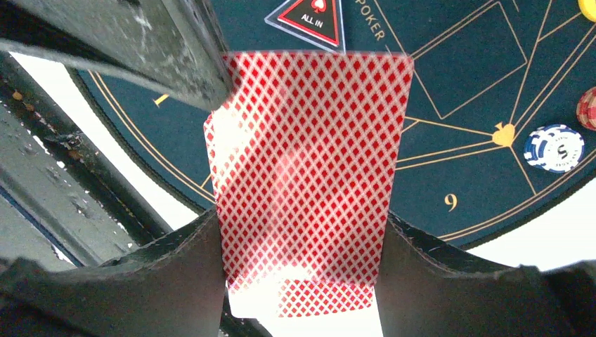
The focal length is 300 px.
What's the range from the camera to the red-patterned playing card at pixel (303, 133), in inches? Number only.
4.0

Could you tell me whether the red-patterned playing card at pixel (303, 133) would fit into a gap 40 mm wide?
No

